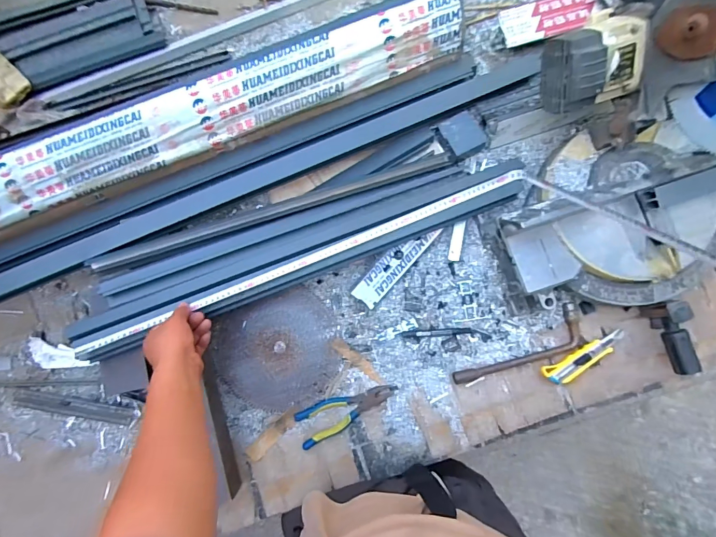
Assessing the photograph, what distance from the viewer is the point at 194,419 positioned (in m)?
0.451

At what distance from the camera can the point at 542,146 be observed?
2.671 feet

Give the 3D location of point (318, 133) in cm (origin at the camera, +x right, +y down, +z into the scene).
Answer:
(-8.5, -26.7, 80.1)

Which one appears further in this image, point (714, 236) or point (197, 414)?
point (714, 236)

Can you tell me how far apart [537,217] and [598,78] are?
210mm

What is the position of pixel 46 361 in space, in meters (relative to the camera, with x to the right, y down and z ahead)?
(-0.598, 0.179, 0.687)

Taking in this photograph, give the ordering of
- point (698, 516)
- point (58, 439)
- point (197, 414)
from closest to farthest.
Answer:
point (197, 414) → point (58, 439) → point (698, 516)

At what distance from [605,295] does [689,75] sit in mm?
338

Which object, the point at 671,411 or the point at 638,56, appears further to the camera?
the point at 671,411

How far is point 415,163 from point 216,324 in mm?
499

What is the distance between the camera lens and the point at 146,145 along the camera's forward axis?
0.673 metres

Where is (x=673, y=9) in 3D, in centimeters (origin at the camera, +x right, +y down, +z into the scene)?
(41.0, -33.8, 58.3)

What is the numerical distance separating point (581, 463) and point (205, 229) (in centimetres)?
147.0

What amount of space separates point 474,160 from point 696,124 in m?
0.315

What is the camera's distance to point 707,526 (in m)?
1.412

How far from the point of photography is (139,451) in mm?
394

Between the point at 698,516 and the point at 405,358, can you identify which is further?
the point at 698,516

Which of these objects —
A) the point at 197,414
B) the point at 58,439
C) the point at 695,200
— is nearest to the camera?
the point at 197,414

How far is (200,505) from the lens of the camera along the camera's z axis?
14.90 inches

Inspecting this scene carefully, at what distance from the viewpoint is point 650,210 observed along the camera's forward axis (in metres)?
0.730

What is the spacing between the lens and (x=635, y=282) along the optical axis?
2.393 feet

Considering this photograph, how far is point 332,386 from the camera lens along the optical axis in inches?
28.93

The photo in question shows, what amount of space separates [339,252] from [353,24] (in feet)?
1.301
